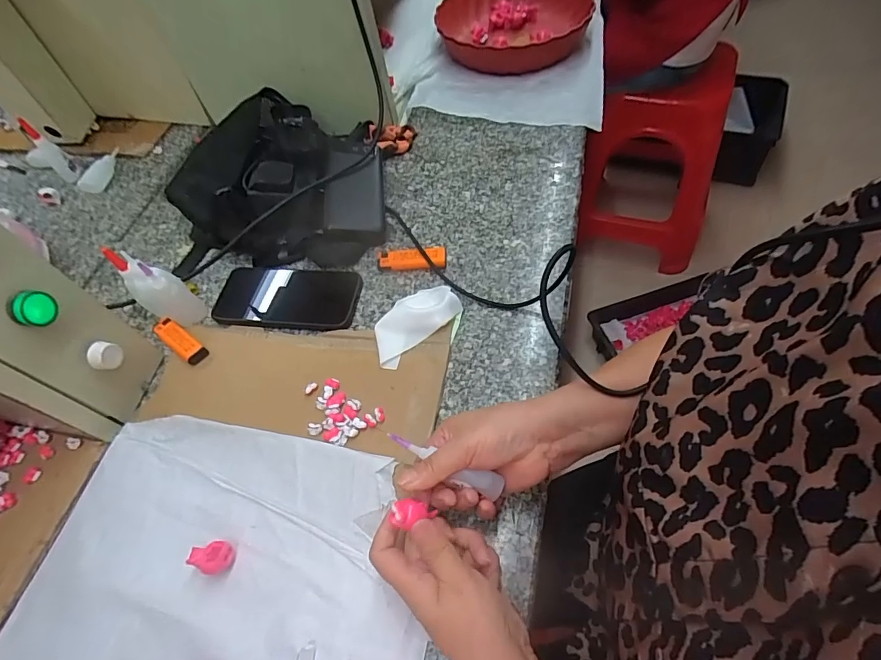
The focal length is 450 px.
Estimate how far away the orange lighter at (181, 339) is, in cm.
49.3
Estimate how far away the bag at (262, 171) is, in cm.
58.9
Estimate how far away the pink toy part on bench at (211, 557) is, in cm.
36.3
